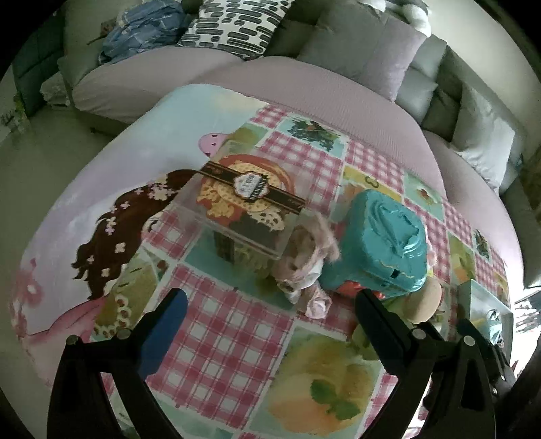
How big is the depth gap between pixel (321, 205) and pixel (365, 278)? ~0.109 meters.
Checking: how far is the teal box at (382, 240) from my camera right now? ~0.137 meters.
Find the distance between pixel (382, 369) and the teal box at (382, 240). ~0.153 meters.
